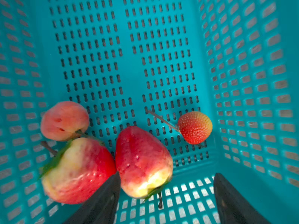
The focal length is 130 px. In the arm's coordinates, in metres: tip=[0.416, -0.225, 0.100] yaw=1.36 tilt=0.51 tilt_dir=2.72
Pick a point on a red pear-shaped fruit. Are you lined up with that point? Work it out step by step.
Red pear-shaped fruit: pixel (143, 161)
Spot straight below the gripper: (158, 166)
Error right in the picture ≈ -0.015 m
Error up in the picture ≈ 0.004 m
Picture right, in the arm's axes = (cos(yaw), sin(yaw)) = (cos(1.36), sin(1.36)) = (0.209, 0.978)
Picture up, in the arm's axes = (-sin(yaw), cos(yaw)) = (-0.978, 0.209)
Move = error right × picture right + error up × picture up = -0.015 × (0.209, 0.978) + 0.004 × (-0.978, 0.209) = (-0.007, -0.014) m
Goal = tip + move = (0.416, -0.225) + (-0.007, -0.014) = (0.409, -0.239) m
Distance to move = √((-0.007)² + (-0.014)²) = 0.016 m
Lined up (within 0.02 m)? 0.016 < 0.02, so yes
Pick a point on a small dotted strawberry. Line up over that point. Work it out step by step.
Small dotted strawberry: pixel (195, 127)
Spot straight below the gripper: (158, 166)
Error right in the picture ≈ 0.042 m
Error up in the picture ≈ 0.034 m
Picture right, in the arm's axes = (cos(yaw), sin(yaw)) = (cos(1.36), sin(1.36)) = (0.209, 0.978)
Picture up, in the arm's axes = (-sin(yaw), cos(yaw)) = (-0.978, 0.209)
Move = error right × picture right + error up × picture up = 0.042 × (0.209, 0.978) + 0.034 × (-0.978, 0.209) = (-0.024, 0.048) m
Goal = tip + move = (0.416, -0.225) + (-0.024, 0.048) = (0.392, -0.177) m
Distance to move = √((-0.024)² + 0.048²) = 0.054 m
Lined up before the move (within 0.02 m)? 0.054 ≥ 0.02, so no
